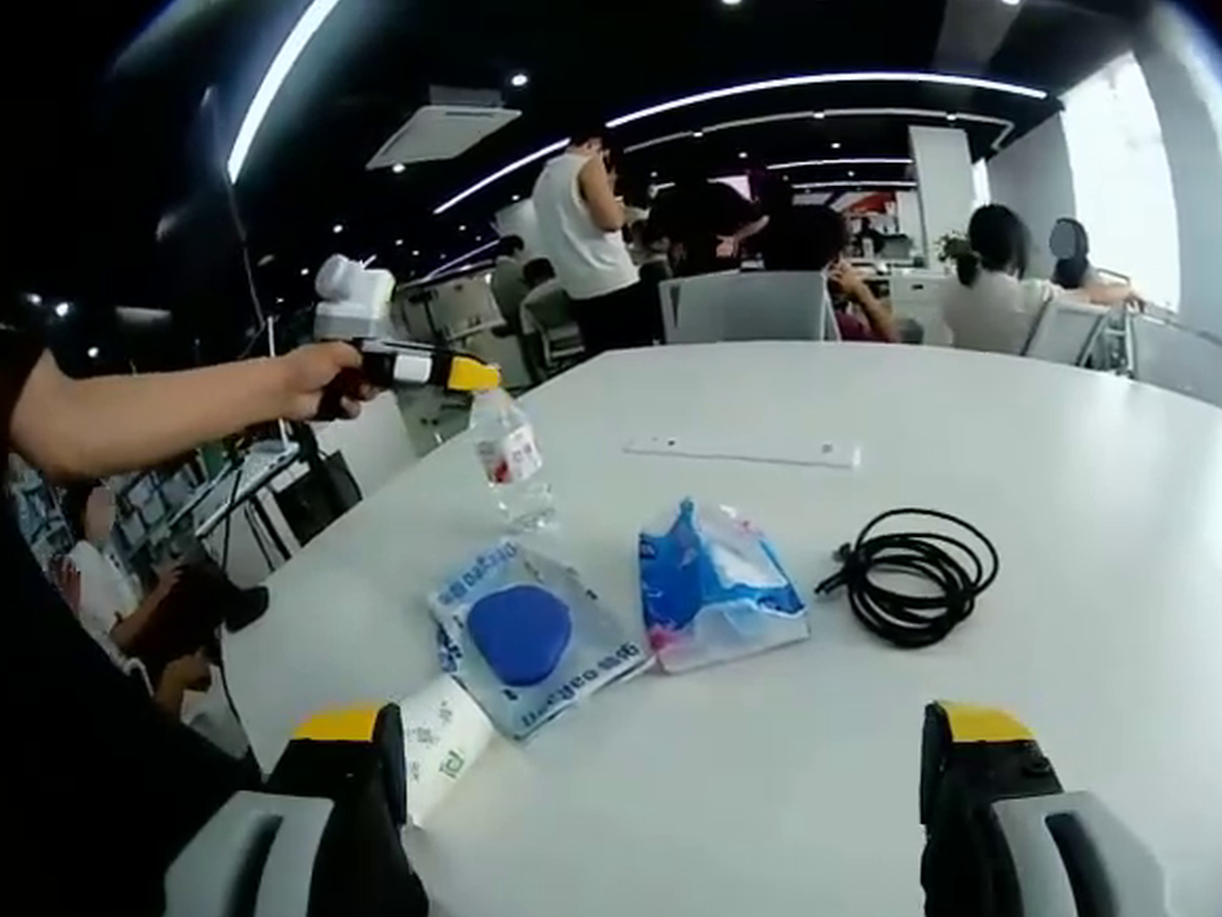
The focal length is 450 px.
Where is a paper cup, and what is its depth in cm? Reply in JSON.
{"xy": [449, 730], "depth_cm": 22.5}
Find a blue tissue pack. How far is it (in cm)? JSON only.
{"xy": [721, 597], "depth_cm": 27.0}
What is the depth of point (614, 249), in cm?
154.4
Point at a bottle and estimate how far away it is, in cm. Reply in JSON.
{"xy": [504, 435], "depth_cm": 41.2}
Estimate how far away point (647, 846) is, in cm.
18.8
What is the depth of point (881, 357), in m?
0.814
